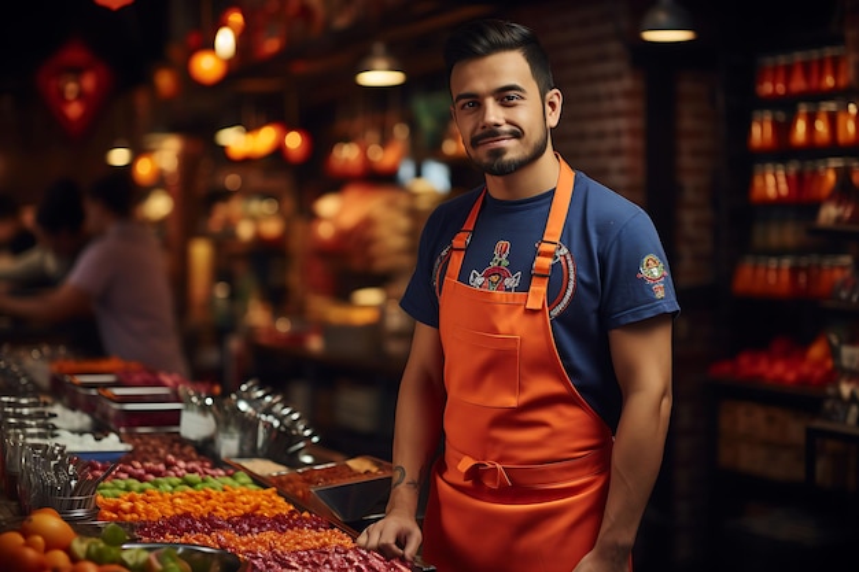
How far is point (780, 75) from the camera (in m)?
6.332
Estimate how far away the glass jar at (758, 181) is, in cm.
646.9
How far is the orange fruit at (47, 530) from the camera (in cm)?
236.1
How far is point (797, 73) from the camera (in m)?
6.250
